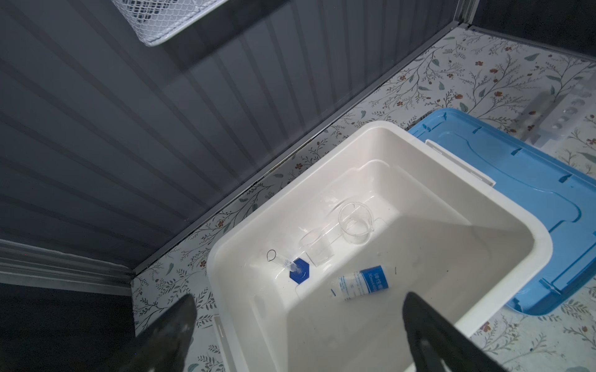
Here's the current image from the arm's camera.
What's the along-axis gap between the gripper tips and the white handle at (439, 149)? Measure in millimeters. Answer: Roughly 215mm
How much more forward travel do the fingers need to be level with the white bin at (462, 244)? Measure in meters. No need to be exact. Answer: Roughly 0.16m
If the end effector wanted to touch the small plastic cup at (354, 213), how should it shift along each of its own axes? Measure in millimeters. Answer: Right by 121mm; down by 154mm; forward by 300mm
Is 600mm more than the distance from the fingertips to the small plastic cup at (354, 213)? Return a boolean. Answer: True
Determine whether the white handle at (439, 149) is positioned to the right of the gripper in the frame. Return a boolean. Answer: True
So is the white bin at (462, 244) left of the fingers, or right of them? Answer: Right
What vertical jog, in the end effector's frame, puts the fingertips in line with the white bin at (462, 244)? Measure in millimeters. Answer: Down by 114mm
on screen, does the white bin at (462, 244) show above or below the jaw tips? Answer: Above
